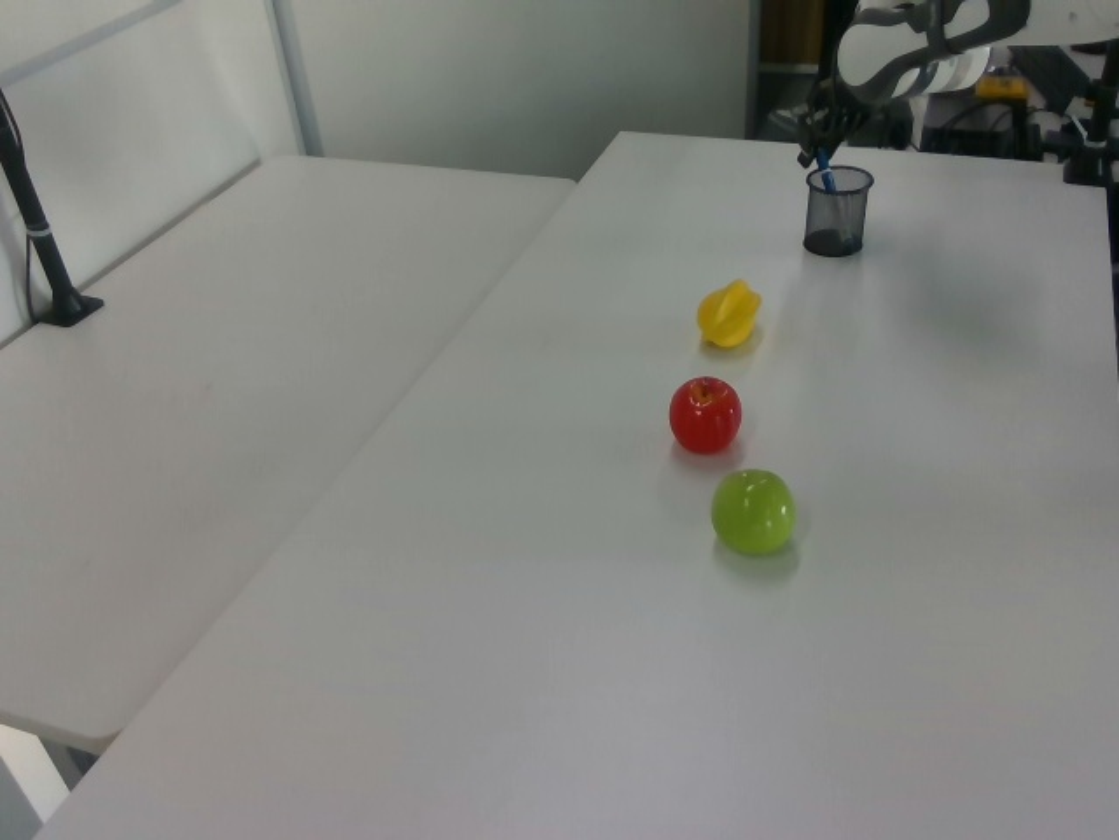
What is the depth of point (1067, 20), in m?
1.01
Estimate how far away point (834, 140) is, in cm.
150.1
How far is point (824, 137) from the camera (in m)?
1.45
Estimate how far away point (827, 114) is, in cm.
140.8
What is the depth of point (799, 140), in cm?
145.7
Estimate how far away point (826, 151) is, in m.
1.52
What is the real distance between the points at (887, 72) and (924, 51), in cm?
5.5
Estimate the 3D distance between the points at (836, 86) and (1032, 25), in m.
0.37
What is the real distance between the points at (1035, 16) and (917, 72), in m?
0.17
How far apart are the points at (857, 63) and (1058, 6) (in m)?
0.23
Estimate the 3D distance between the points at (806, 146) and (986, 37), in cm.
39.7
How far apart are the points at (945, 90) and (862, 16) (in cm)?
13.5
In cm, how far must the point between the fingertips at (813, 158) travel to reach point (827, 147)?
2.4
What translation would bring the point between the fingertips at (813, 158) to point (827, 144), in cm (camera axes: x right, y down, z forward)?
1.9, -1.9, -0.4
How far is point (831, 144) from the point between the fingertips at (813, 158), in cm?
3.0
